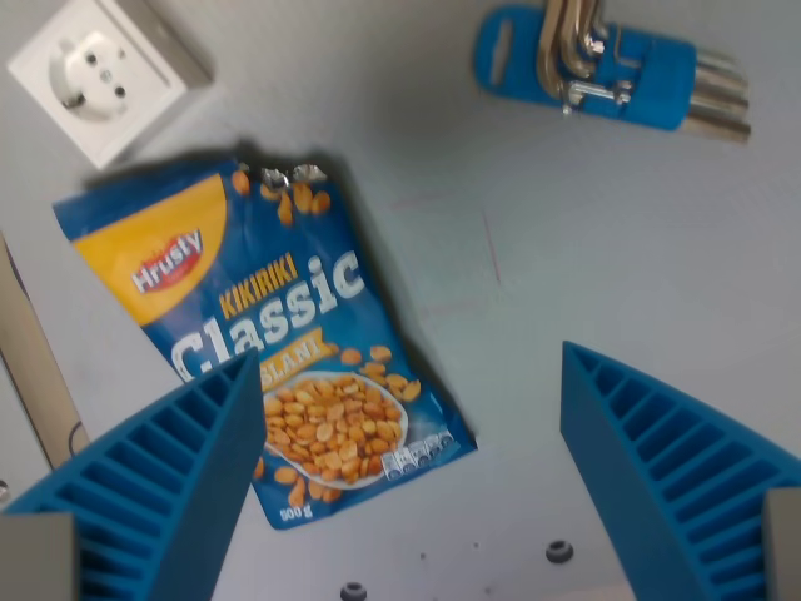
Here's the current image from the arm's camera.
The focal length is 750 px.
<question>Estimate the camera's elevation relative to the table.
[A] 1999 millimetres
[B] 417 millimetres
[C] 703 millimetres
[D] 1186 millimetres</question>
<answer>B</answer>
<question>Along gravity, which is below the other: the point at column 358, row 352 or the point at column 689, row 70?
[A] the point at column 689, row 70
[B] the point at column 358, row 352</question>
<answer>A</answer>
